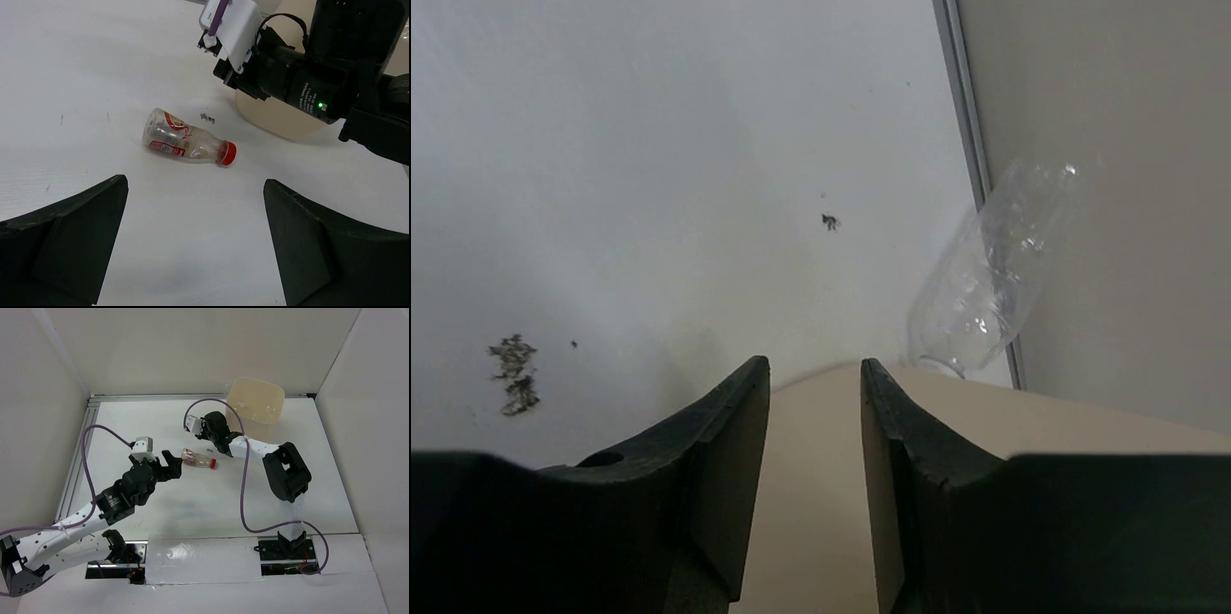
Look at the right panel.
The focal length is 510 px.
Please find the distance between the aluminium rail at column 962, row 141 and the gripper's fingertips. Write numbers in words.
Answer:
Twenty-eight centimetres.
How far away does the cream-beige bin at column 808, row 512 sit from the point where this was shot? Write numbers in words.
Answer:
Seventeen centimetres.
